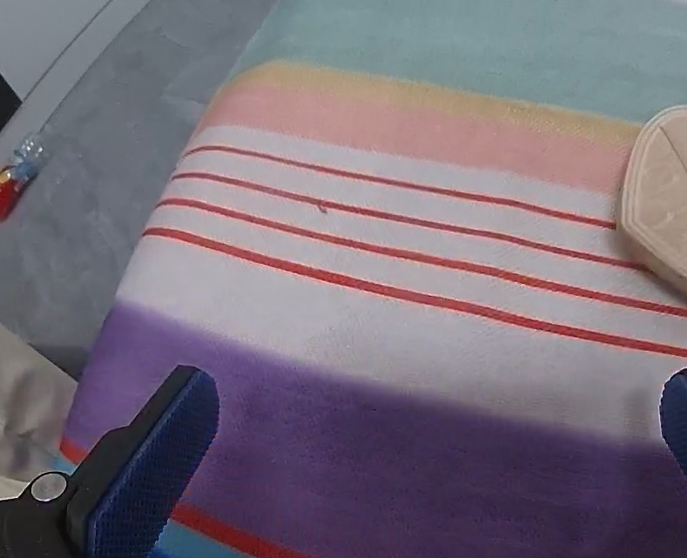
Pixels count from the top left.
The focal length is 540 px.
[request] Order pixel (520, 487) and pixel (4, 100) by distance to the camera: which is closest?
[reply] pixel (520, 487)
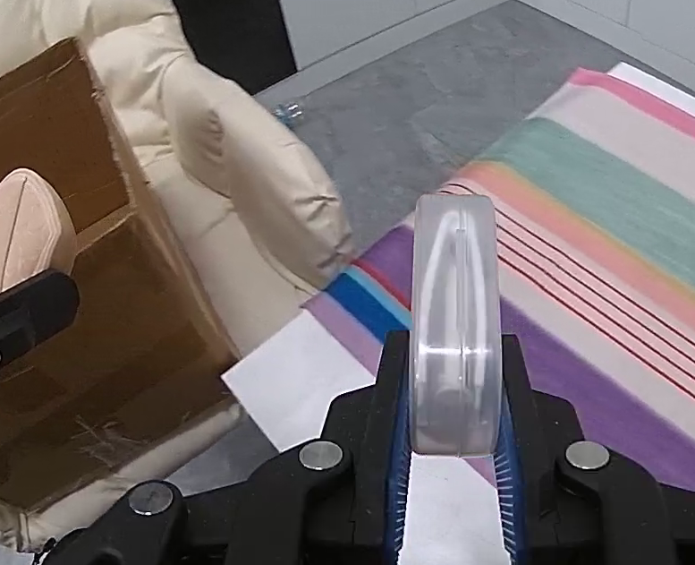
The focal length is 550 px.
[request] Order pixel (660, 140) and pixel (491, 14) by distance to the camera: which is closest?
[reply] pixel (660, 140)
